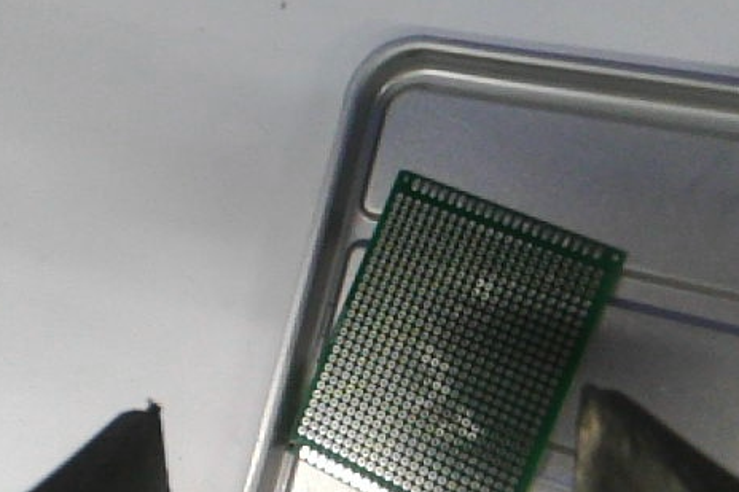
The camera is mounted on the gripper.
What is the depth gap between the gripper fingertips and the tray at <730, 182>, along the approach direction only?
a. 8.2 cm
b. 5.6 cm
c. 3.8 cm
a
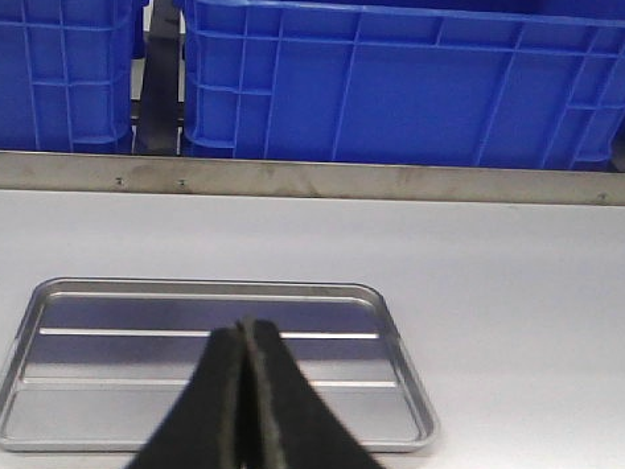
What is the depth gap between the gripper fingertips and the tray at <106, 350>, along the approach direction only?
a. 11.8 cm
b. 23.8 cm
b
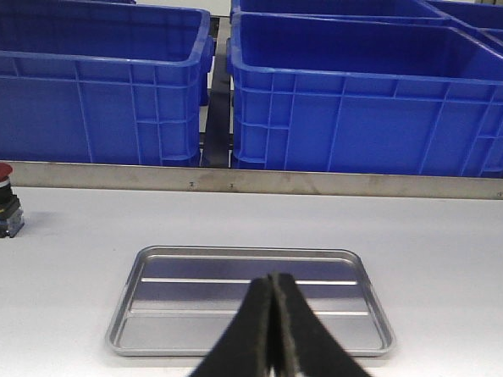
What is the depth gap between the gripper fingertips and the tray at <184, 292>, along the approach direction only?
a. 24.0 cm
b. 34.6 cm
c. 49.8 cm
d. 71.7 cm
a
